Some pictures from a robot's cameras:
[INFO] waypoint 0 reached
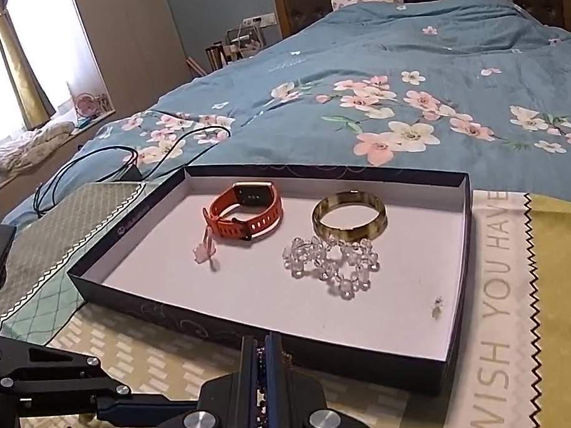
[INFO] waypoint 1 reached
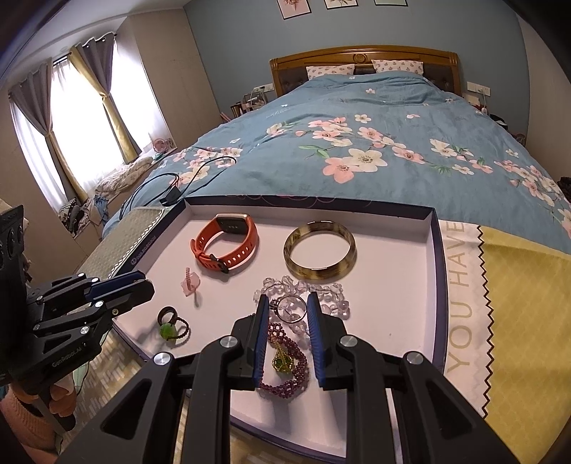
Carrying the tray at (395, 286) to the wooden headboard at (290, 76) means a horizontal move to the left in the frame.
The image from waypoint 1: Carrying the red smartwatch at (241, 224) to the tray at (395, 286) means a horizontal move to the right in the frame.
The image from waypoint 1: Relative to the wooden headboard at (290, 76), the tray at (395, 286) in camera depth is closer.
